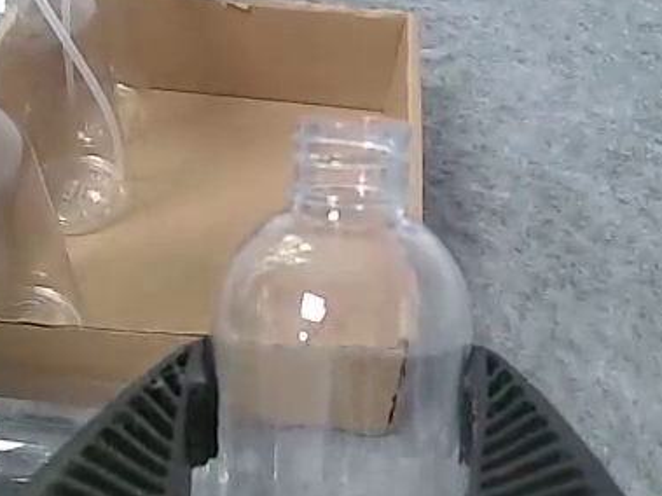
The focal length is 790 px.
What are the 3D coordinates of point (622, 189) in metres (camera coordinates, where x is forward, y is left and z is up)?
(0.263, -0.097, 0.020)

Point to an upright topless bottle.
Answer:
(339, 261)

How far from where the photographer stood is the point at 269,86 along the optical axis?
27.1 cm

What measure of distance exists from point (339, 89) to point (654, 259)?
0.116m

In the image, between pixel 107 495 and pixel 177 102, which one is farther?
pixel 177 102

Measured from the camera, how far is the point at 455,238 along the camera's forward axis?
0.819 ft

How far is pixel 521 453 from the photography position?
0.102 meters

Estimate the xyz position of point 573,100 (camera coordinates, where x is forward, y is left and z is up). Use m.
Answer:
(0.285, -0.088, 0.054)

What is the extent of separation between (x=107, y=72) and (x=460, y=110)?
12.2 centimetres

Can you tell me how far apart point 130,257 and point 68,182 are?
33 mm

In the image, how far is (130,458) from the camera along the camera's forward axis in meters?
0.100

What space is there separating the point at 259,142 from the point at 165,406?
6.35 inches

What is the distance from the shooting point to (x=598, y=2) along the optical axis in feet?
1.040

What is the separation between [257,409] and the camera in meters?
0.126

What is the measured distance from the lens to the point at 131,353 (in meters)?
0.192

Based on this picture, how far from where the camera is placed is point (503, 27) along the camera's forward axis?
305 mm

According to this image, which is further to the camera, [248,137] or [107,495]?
[248,137]

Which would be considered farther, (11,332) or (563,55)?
(563,55)
